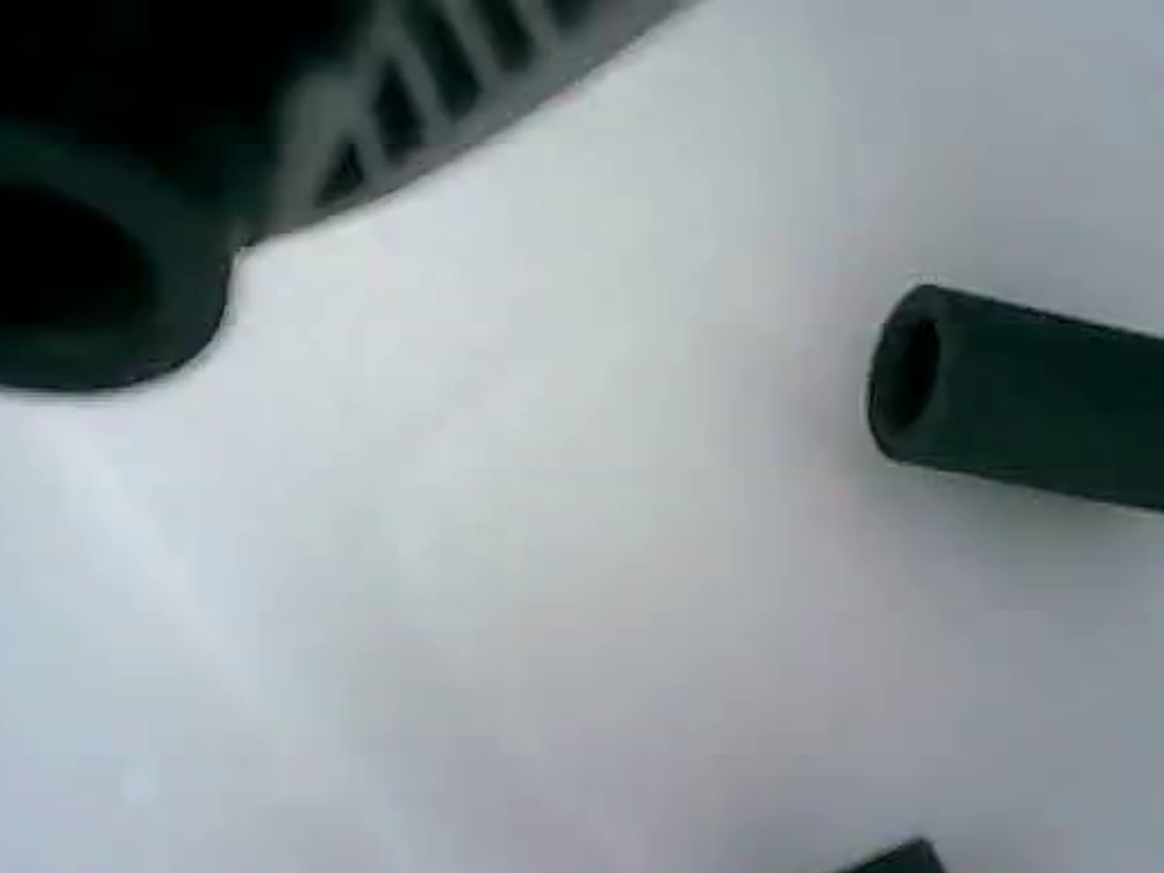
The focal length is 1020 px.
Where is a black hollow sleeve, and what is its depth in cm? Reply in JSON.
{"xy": [994, 391], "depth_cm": 10.5}
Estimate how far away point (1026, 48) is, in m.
0.140
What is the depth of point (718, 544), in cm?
11.3
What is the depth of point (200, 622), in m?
0.095
